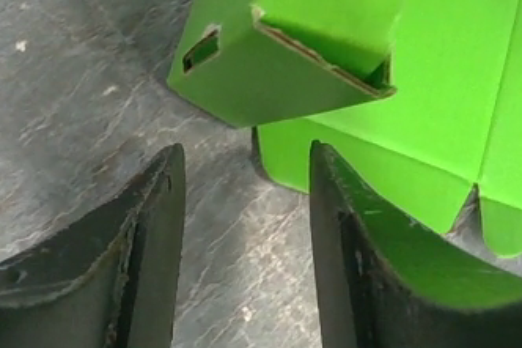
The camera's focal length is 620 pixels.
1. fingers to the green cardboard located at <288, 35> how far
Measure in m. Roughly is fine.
Approximately 0.06 m.
